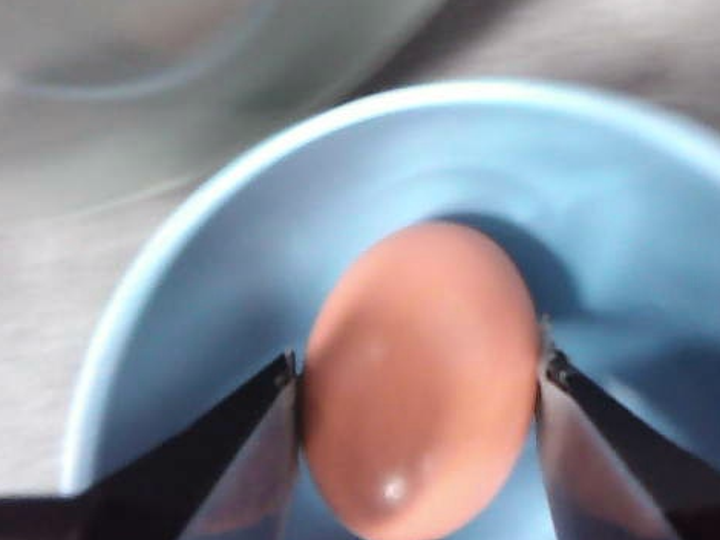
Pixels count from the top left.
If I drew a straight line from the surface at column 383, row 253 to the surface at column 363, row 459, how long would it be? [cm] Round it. approx. 4 cm
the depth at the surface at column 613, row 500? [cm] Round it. approx. 9 cm
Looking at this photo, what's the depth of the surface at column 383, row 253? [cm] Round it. approx. 12 cm
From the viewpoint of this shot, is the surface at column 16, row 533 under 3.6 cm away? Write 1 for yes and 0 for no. 0
